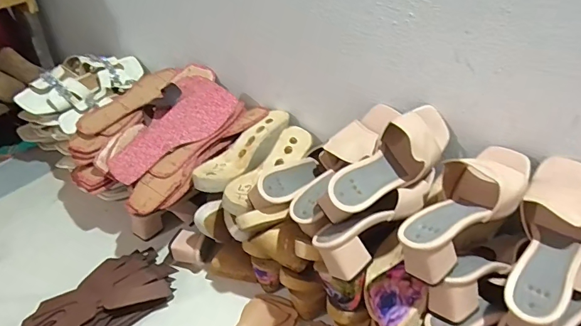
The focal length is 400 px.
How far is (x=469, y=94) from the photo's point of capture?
0.566m

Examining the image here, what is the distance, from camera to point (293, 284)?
2.126 ft

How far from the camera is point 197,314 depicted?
27.94 inches

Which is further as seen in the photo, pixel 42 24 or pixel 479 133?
pixel 42 24

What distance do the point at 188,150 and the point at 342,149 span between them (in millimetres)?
298

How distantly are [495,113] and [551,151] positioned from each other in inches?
3.40

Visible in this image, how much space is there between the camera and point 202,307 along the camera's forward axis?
72.0cm

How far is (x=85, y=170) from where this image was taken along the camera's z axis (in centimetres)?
75.3

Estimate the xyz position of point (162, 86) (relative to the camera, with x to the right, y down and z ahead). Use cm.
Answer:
(-26.2, -15.6, 82.2)

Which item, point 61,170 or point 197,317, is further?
point 61,170

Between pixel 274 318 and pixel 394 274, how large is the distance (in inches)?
9.56

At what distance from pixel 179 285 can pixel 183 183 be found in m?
0.195

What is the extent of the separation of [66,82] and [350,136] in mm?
618

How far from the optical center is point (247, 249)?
0.684m

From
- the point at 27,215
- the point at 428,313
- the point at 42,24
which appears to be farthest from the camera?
the point at 42,24

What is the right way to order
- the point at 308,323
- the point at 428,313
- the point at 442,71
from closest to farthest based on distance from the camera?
the point at 428,313 → the point at 442,71 → the point at 308,323

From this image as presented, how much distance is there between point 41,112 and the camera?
0.828 m

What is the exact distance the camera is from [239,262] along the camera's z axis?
737 millimetres

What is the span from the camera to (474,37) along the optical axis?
525 mm

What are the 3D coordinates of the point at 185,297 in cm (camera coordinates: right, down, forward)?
(-19.0, 24.4, 73.0)

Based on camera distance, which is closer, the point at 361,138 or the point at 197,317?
the point at 361,138

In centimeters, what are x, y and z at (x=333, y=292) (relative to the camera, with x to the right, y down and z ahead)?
(6.2, 18.6, 57.8)

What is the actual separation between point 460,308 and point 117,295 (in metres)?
0.519
